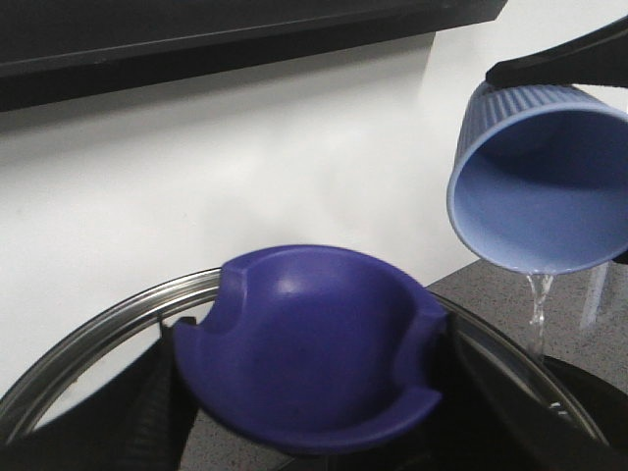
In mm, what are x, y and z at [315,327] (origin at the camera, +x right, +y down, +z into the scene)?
(0, 28, 118)

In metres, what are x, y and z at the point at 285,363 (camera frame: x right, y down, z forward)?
(-0.007, 0.034, 0.109)

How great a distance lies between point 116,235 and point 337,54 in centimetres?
23.0

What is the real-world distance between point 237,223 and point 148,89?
0.430 feet

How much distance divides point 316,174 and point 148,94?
0.16 metres

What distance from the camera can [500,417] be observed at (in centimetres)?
7.1

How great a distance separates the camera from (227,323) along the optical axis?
11.3cm

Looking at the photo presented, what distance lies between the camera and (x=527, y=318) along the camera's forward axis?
20.01 inches

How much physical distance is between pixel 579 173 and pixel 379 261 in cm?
17.1

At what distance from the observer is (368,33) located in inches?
13.66

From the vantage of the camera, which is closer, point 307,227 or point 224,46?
point 224,46

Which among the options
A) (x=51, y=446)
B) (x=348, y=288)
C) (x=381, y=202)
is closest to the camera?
(x=51, y=446)

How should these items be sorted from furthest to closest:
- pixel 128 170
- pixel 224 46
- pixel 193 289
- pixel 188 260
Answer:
pixel 188 260
pixel 128 170
pixel 224 46
pixel 193 289

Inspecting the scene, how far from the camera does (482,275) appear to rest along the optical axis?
57.8 cm

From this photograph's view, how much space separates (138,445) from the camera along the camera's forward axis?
0.07 m

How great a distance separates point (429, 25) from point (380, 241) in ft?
0.75

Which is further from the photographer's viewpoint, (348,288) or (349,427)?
(348,288)

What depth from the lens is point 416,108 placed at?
0.48 metres

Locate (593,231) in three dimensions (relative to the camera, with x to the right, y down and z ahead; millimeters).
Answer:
(133, 8, 232)

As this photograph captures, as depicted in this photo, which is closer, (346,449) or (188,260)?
(346,449)

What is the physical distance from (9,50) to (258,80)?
17.7cm

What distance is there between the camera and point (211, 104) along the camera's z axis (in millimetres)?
362

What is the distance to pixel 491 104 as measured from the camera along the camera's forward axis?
0.775ft
